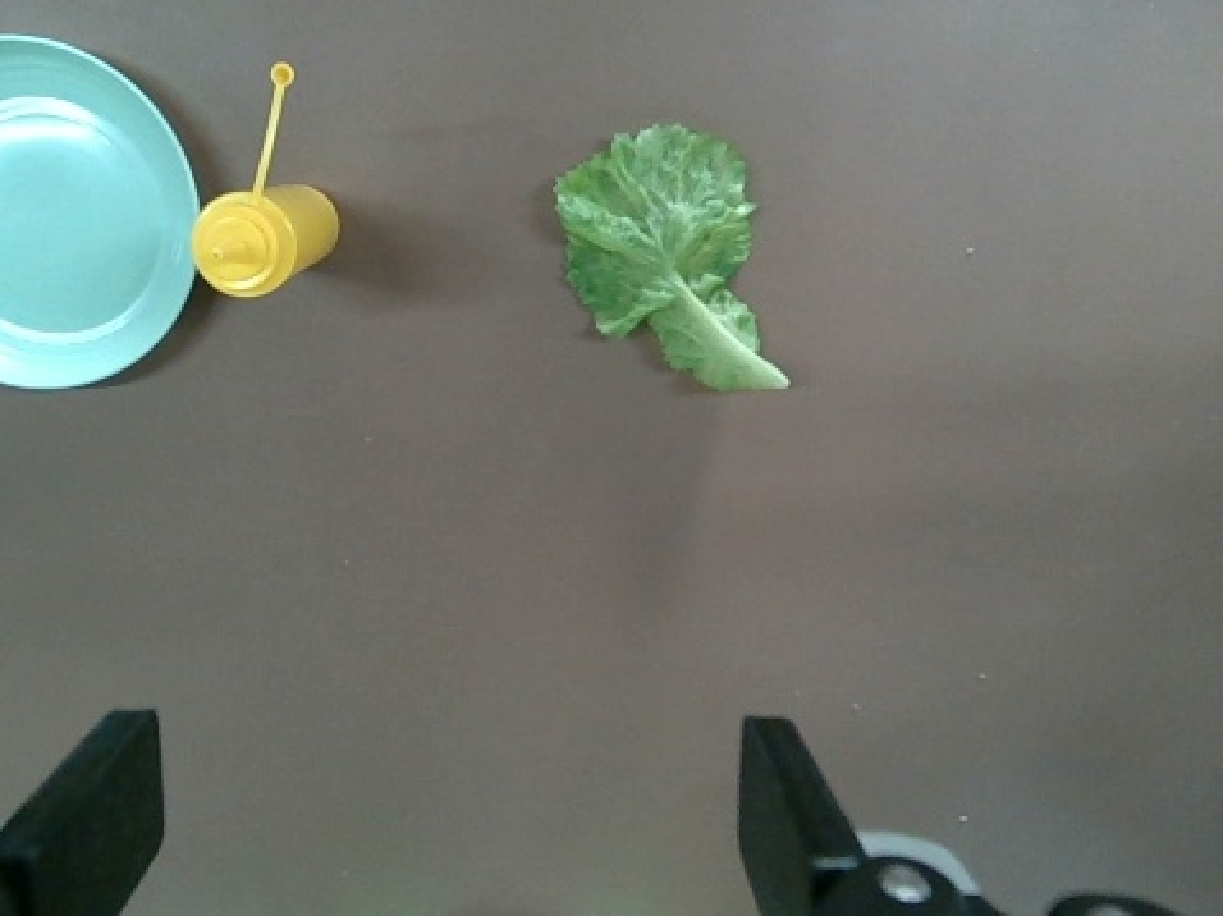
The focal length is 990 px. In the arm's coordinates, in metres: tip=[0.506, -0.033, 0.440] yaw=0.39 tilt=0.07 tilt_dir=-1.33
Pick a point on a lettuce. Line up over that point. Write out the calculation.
Lettuce: at (653, 211)
Where the gripper would land: (507, 341)
Gap right in the image ~ 0.085 m
Gap up in the image ~ 0.076 m
Image right, in the arm's axes = (cos(yaw), sin(yaw)) = (cos(0.39), sin(0.39)) = (0.925, 0.380)
Image up, in the arm's axes = (-sin(yaw), cos(yaw)) = (-0.380, 0.925)
Move = gap right * image right + gap up * image up = 0.085 * (0.925, 0.380) + 0.076 * (-0.380, 0.925) = (0.050, 0.103) m
Goal = tip + move = (0.506, -0.033) + (0.050, 0.103) = (0.556, 0.070) m
Distance to move = sqrt(0.050**2 + 0.103**2) = 0.114 m
Lined up to begin with (within 0.02 m)? 0.114 >= 0.02, so no
